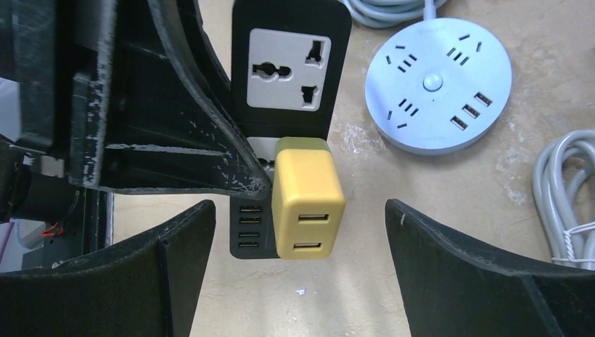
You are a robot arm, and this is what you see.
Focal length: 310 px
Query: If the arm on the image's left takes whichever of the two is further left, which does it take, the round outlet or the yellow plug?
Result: The yellow plug
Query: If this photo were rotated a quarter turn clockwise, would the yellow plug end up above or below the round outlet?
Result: Above
